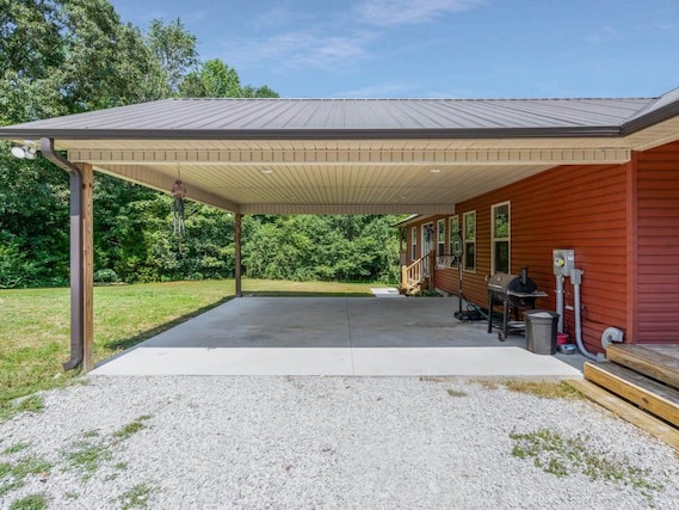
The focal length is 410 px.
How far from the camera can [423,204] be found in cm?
1106

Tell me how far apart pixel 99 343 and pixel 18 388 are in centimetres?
196

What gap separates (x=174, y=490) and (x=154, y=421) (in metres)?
1.11

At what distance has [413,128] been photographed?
159 inches

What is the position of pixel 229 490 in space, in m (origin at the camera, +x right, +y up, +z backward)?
(-0.65, -1.39, -2.40)

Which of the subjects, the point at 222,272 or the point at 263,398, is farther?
the point at 222,272

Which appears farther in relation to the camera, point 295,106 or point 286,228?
point 286,228

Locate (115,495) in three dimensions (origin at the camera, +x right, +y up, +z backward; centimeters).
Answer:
(-130, -139, -236)

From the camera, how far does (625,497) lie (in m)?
2.30

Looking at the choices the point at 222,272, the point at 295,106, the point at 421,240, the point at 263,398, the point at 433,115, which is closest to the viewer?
the point at 263,398

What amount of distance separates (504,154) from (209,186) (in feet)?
18.8

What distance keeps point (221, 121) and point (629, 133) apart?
14.0ft

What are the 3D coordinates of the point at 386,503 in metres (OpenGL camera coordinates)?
(0.26, -1.39, -2.27)

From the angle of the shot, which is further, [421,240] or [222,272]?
[222,272]

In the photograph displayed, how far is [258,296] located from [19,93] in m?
11.2

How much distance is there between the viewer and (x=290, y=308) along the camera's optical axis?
376 inches

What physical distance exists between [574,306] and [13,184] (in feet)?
58.5

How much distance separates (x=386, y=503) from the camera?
227 cm

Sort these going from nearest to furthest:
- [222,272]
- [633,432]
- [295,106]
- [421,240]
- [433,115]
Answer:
[633,432] → [433,115] → [295,106] → [421,240] → [222,272]

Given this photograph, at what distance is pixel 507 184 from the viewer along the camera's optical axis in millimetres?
7603

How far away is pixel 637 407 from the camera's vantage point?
3.48m

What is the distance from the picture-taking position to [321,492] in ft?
7.80

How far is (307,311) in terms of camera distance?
9.17 metres
